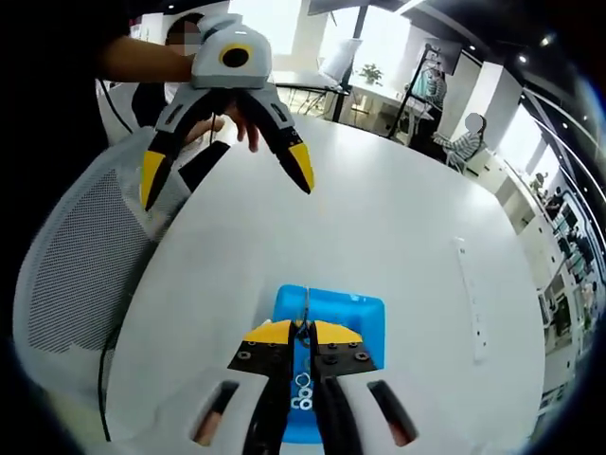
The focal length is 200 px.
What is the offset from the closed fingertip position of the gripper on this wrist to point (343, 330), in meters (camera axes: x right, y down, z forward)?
(0.016, -0.010, -0.031)

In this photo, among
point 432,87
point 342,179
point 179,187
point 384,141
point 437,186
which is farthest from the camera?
point 432,87

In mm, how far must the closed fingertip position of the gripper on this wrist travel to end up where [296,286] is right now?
80

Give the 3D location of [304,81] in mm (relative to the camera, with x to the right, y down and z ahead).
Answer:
(-1, -600, 643)

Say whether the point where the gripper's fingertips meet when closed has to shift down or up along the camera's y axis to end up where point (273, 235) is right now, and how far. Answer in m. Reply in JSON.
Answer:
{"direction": "up", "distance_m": 0.056}

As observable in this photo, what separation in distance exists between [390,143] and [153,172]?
73.7 centimetres

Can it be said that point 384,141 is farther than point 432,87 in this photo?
No

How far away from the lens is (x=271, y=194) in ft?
1.184

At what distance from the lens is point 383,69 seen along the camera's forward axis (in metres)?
2.061

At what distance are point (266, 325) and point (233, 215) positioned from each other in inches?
9.82

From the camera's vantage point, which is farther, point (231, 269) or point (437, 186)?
point (437, 186)

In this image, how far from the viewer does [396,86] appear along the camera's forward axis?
2.218m

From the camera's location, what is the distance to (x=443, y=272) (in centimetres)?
31.8

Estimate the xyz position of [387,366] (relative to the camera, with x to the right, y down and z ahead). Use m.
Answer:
(0.110, 0.178, 0.205)

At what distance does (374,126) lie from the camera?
2350mm

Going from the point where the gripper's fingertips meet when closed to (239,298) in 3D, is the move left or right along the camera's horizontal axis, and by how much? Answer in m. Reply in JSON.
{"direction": "left", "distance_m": 0.087}

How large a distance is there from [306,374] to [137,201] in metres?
0.347

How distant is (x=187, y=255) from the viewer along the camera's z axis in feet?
0.843

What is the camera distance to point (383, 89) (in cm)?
198.0

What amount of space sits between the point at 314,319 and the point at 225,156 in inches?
15.44

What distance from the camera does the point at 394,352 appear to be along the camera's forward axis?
0.219 meters

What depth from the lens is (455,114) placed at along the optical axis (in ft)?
7.850

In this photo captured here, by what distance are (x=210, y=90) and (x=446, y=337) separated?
1.506ft

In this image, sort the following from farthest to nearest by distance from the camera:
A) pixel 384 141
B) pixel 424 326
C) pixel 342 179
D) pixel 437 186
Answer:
pixel 384 141
pixel 437 186
pixel 342 179
pixel 424 326

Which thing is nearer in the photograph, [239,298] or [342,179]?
[239,298]

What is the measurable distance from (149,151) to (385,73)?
3296 millimetres

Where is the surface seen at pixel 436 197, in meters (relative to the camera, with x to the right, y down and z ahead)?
(0.380, -0.097, 0.480)
